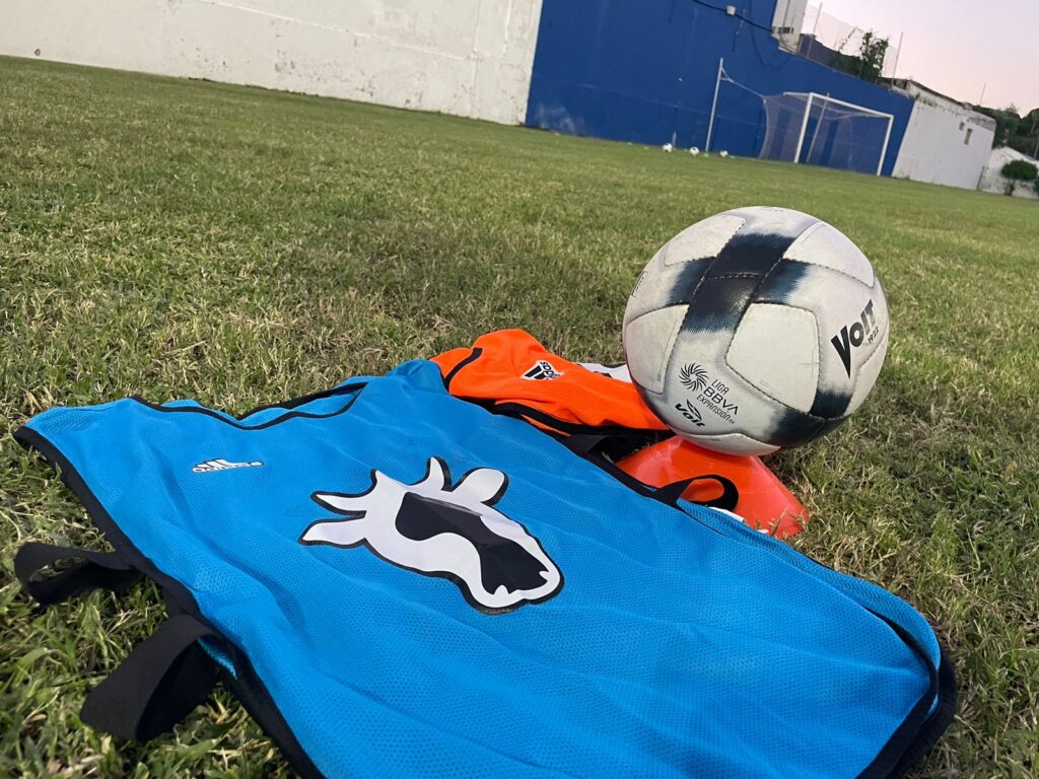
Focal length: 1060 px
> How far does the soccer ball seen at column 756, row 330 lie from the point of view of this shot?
85.5 cm.
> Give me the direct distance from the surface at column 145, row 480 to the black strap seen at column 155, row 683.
19.7 cm.
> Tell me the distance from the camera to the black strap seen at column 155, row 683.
61.5 cm.
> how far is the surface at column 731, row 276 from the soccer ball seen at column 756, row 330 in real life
5.1 cm.
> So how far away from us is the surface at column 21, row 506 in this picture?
77.6 cm.
